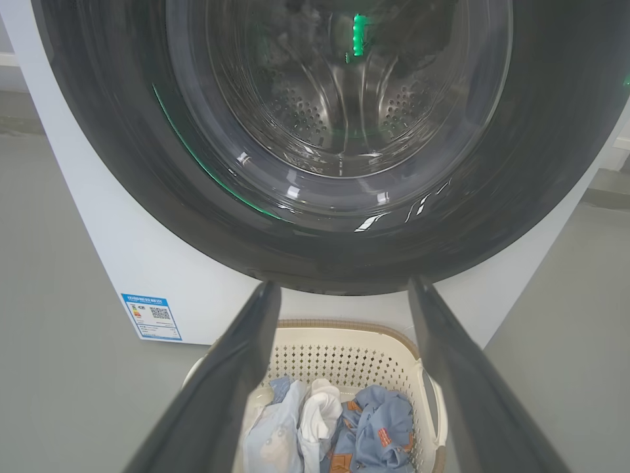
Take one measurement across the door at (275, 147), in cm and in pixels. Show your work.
Actual span ≈ 43.9 cm
Edge pixels: (92, 147), (602, 147)
Apparent span = 602 − 92 = 510 px
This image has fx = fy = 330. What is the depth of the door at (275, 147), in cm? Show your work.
Depth = focal length × actual span ÷ apparent span = 330 × 43.9 ÷ 510 = 28.4 cm
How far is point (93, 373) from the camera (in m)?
0.469
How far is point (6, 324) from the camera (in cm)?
50.5
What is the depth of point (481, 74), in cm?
27.9
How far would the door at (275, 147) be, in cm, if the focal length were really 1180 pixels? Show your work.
Depth = focal length × actual span ÷ apparent span = 1180 × 43.9 ÷ 510 = 101.6 cm
